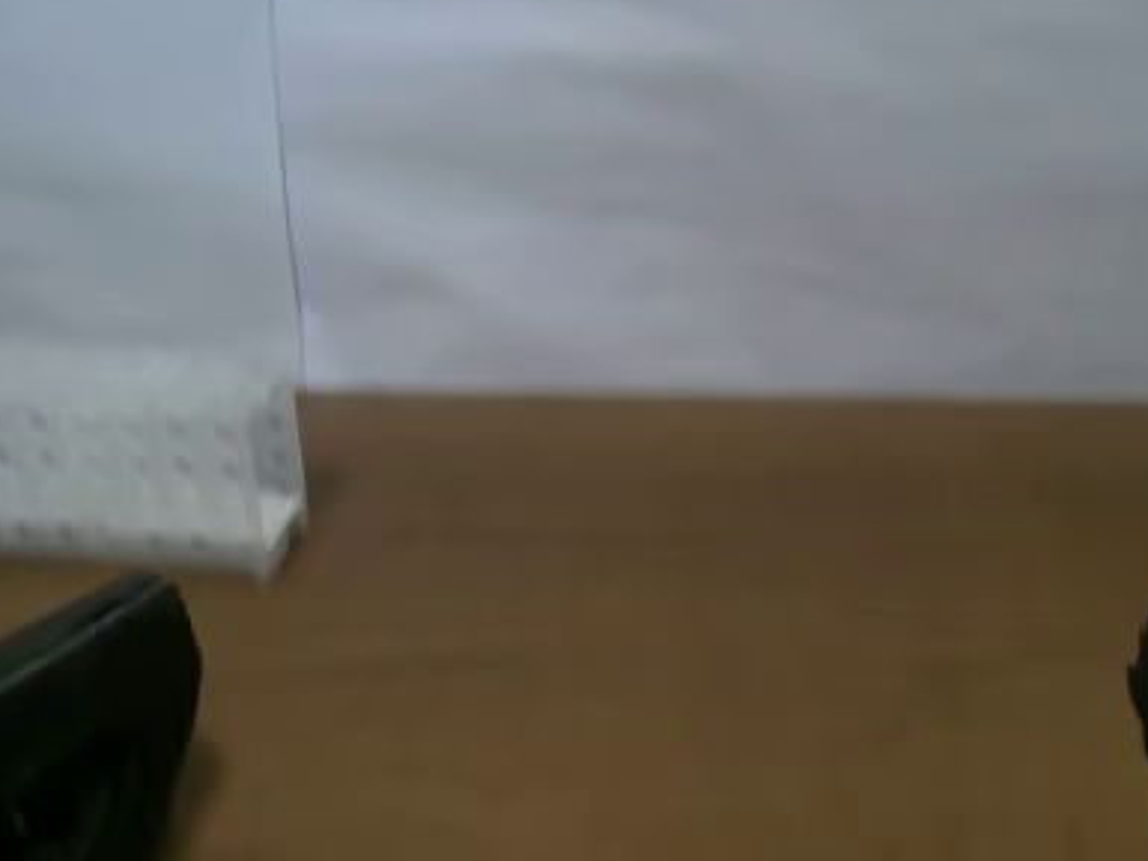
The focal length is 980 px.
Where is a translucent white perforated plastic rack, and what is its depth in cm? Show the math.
Location: (102, 454)
Endpoints: (80, 554), (95, 349)
Apparent size = √((95 - 80)² + (554 - 349)²) = 206 px
True size ≈ 10.2 cm
Distance from the camera = focal length × true size / apparent size = 980 × 10.2 / 206 = 48.5 cm
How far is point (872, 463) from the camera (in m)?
0.606
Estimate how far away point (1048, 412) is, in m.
0.685
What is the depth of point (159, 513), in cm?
47.8
